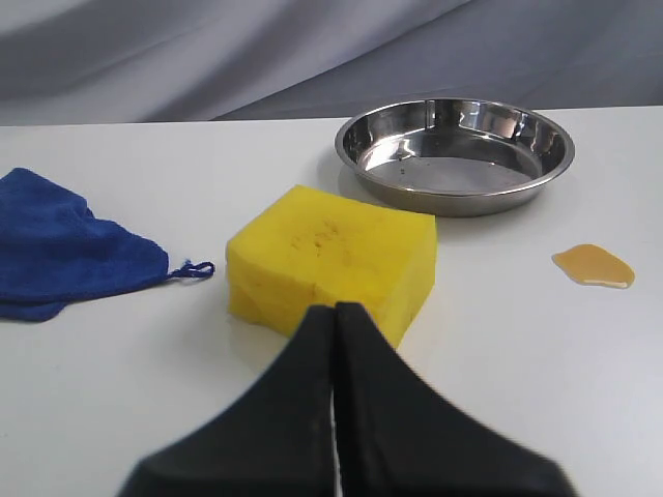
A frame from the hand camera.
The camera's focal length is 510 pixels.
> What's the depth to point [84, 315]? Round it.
39 cm.
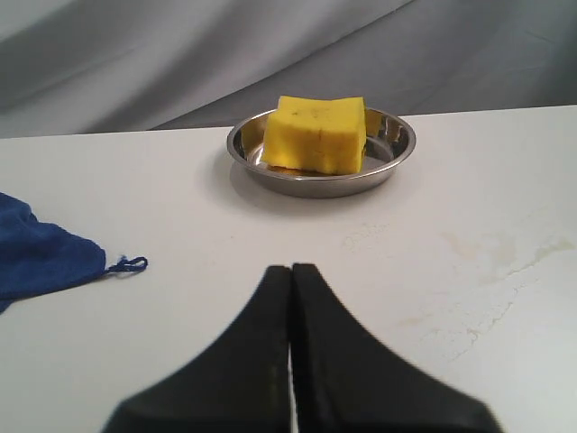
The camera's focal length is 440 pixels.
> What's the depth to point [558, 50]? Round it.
113 cm.
